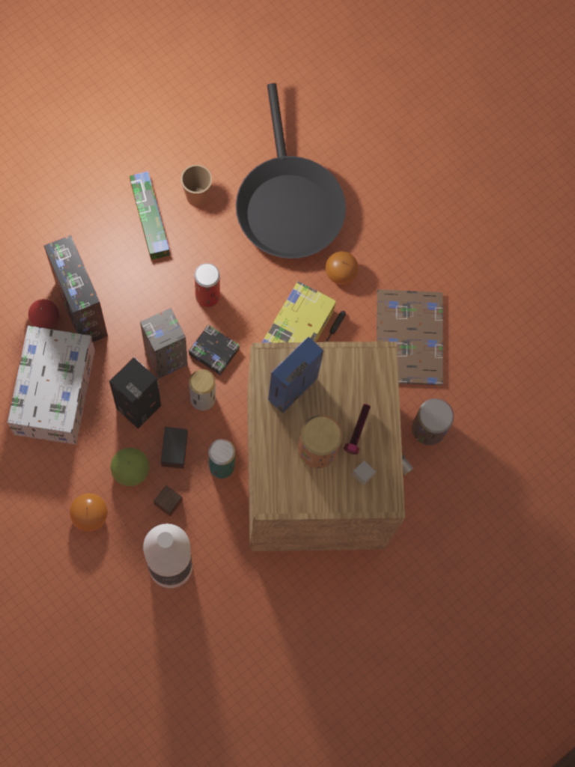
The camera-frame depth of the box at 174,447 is 2.96 meters.
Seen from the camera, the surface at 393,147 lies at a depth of 3.22 meters.
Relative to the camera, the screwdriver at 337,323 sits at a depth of 3.09 meters.
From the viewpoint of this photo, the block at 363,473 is 2.63 meters away.
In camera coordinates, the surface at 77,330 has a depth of 2.97 meters.
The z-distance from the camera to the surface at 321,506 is 2.64 meters.
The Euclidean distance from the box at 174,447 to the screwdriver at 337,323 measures 0.44 meters.
